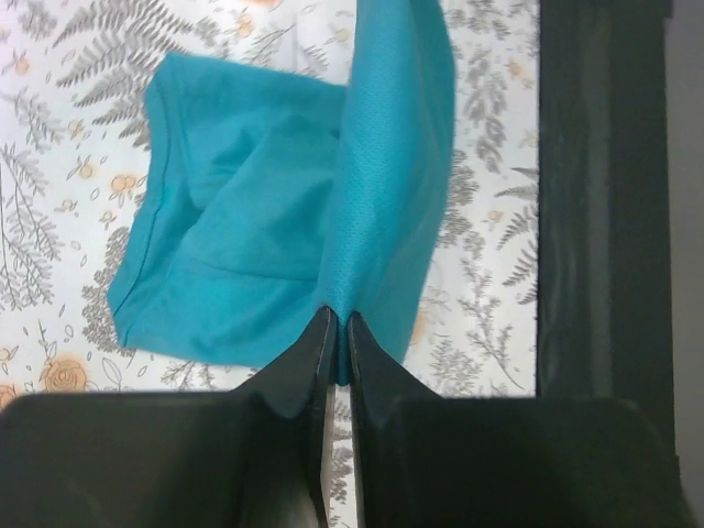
Give me the depth of the surface at (163, 139). Reply in plain English.
The range from the camera to the surface at (163, 139) is 0.308 meters.
Give me the depth of the surface at (492, 307). Reply in plain English.
The range from the camera to the surface at (492, 307) is 0.341 meters.
Give me the depth of the surface at (281, 373). Reply in plain English.
The range from the camera to the surface at (281, 373) is 0.090 meters.
Give me the depth of the surface at (613, 354). Reply in plain English.
The range from the camera to the surface at (613, 354) is 0.352 meters.
Give me the depth of the surface at (460, 189). Reply in plain English.
The range from the camera to the surface at (460, 189) is 0.345 meters.
Give me the depth of the surface at (201, 321). Reply in plain English.
The range from the camera to the surface at (201, 321) is 0.297 meters.
distance from camera to the surface at (504, 112)? Reply in plain English.
From the viewpoint of this photo, the surface at (504, 112) is 0.356 meters away.
